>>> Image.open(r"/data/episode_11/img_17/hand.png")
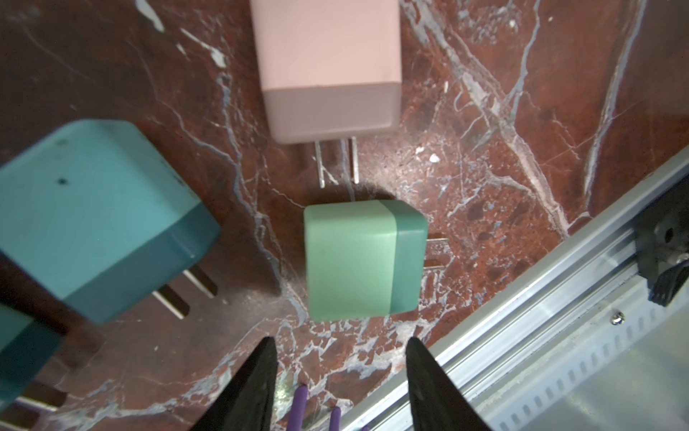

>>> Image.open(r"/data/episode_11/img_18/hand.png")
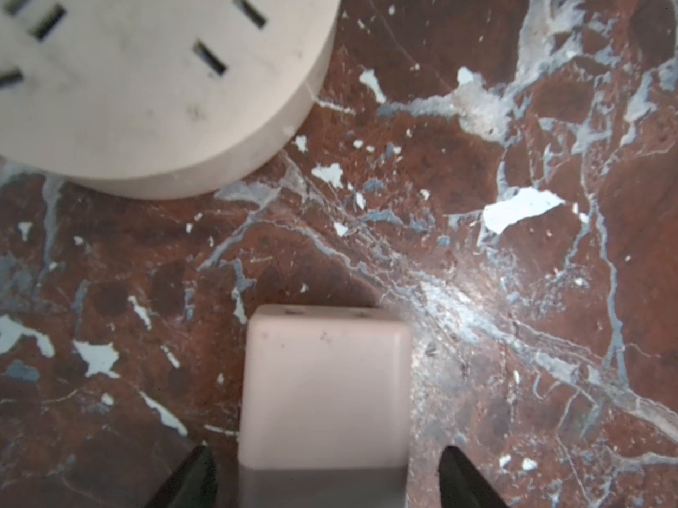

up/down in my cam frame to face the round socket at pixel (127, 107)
up
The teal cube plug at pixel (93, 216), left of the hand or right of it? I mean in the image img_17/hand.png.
left
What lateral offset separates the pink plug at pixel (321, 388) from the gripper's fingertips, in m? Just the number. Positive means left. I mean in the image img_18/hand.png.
0.001
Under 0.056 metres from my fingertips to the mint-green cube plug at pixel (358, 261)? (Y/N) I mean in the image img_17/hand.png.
Y
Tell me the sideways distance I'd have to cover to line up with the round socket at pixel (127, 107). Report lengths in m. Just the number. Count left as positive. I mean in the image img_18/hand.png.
0.040
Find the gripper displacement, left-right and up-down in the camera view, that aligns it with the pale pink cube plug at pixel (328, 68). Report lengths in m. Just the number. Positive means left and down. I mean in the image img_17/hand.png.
0.003, -0.092
